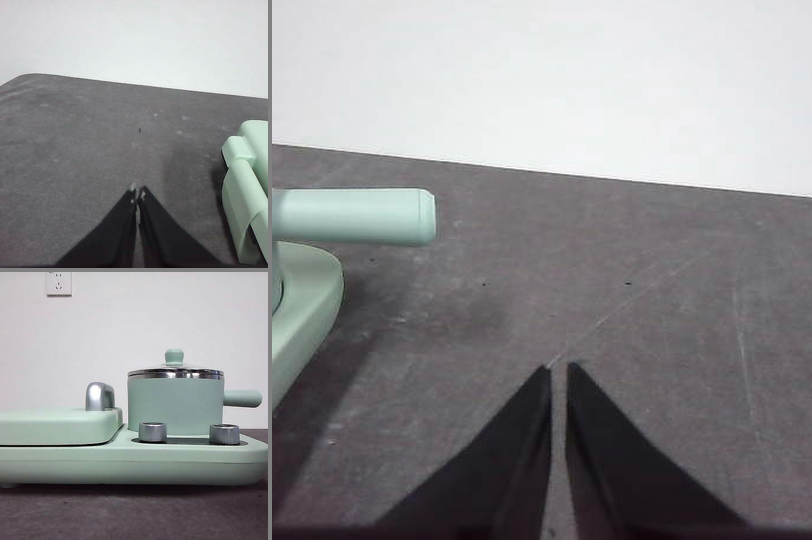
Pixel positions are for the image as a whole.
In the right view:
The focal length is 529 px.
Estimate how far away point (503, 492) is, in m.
0.073
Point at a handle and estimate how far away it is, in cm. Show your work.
Position in the image: (354, 213)
Endpoints: (354, 188), (354, 241)
Span in pixels = 241 − 188 = 53 px
Physical span ≈ 2.8 cm
Depth = focal length × physical span ÷ span in pixels = 529 × 2.8 ÷ 53 = 27.9 cm
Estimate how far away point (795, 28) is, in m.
0.638
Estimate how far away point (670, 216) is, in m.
0.620
